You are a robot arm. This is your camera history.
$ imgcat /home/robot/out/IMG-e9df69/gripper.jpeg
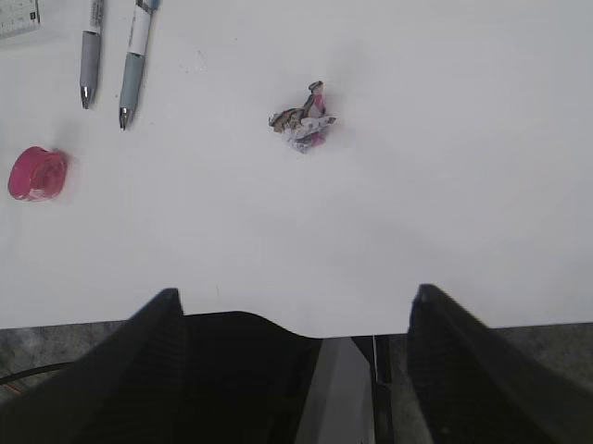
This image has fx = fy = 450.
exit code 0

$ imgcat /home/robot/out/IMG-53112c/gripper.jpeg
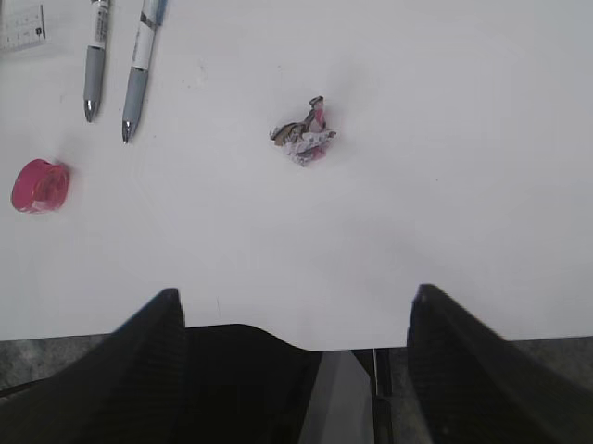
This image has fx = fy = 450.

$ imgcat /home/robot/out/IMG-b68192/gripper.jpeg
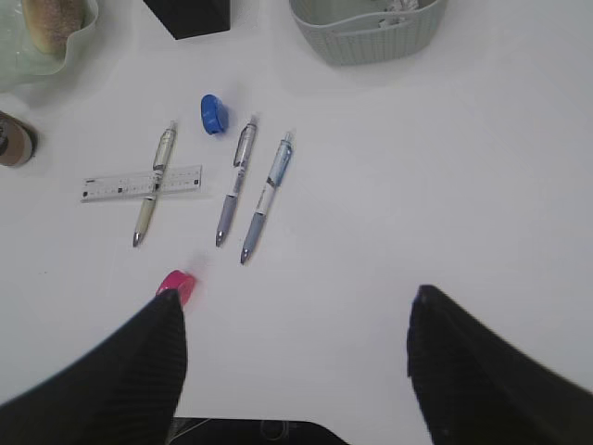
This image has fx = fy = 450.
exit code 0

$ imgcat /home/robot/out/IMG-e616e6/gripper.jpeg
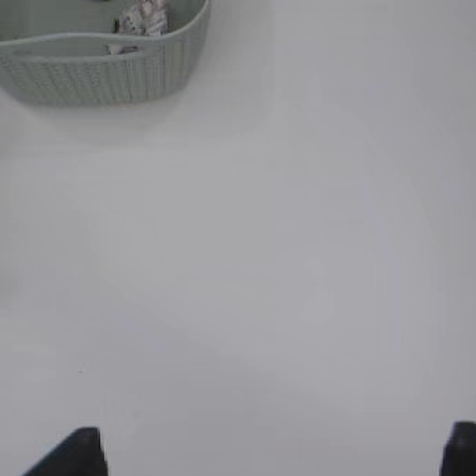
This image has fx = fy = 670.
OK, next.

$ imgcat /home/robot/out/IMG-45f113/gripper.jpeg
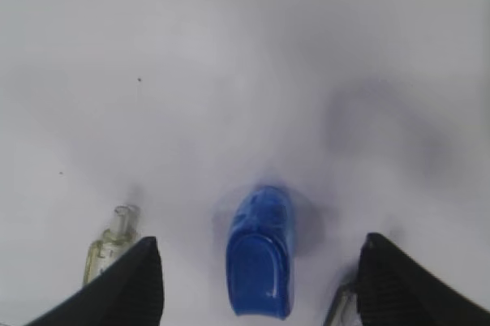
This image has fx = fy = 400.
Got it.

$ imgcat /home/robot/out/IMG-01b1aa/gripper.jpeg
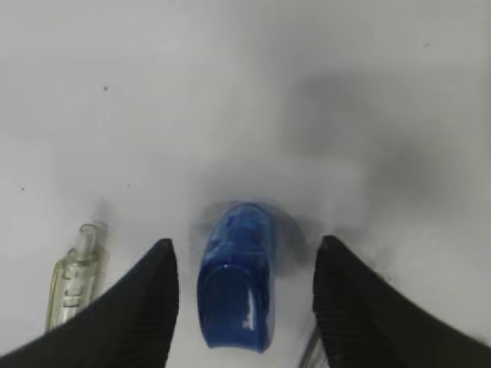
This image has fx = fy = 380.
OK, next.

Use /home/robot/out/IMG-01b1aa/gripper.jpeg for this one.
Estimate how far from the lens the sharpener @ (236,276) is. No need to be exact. Around 0.09 m.
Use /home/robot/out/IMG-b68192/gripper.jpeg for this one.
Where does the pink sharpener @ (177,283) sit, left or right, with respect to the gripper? Left!
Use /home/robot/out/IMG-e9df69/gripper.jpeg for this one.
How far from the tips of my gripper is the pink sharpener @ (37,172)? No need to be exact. Something like 0.29 m.
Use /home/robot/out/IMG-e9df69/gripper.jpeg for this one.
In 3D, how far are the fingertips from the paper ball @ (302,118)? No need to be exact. 0.17 m, roughly.
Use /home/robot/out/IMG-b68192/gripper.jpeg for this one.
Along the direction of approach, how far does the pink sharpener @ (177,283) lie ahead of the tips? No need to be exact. 0.29 m ahead.
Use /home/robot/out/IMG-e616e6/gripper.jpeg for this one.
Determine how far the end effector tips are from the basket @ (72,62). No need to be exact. 0.32 m from the fingertips.
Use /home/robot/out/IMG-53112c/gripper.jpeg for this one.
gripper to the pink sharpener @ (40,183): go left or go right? Pretty sure it's left.
